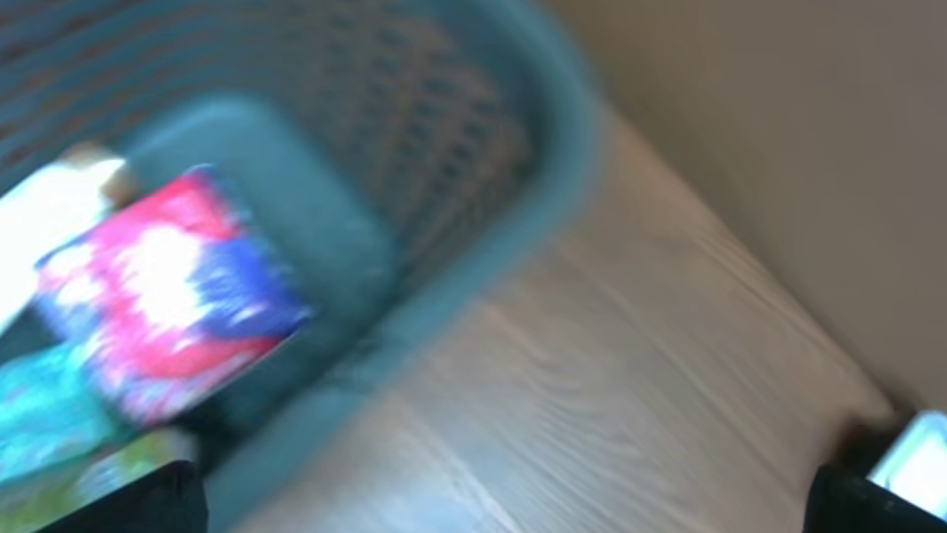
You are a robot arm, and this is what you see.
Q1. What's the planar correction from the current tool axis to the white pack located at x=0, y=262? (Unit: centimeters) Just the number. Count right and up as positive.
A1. (-32.0, -7.2)

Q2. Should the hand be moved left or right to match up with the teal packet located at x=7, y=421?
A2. left

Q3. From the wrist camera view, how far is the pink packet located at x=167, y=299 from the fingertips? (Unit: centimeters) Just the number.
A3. 33.5

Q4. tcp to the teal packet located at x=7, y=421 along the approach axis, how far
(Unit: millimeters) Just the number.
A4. 203

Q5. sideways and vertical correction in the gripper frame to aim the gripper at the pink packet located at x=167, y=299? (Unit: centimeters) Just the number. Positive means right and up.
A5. (-20.6, -9.0)

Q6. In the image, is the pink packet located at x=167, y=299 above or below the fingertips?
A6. above

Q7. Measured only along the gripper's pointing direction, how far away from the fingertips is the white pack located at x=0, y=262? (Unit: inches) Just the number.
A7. 10.5

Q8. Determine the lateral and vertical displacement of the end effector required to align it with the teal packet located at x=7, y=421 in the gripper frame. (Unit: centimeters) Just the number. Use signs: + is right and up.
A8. (-29.5, -15.0)

